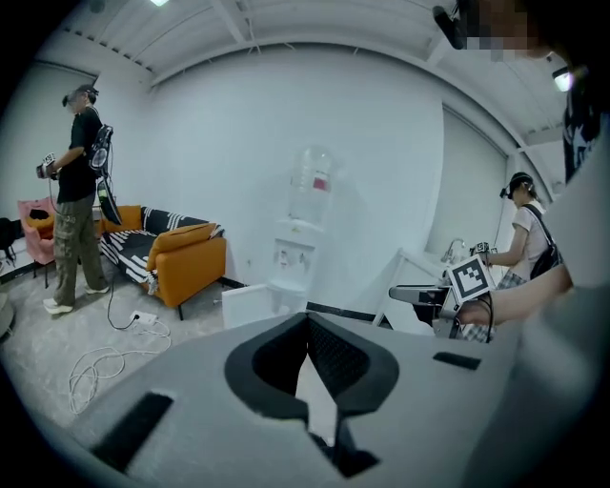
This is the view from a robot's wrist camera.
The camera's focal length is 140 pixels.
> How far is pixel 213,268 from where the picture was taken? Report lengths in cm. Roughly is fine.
Approximately 117 cm.
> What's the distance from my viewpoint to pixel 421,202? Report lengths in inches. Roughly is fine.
Approximately 39 in.
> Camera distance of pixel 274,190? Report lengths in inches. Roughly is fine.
Approximately 45 in.
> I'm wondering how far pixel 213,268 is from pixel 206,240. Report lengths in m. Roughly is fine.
Approximately 0.27 m.
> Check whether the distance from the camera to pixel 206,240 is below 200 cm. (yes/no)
Yes.
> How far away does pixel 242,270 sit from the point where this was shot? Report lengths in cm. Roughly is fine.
Approximately 134 cm.
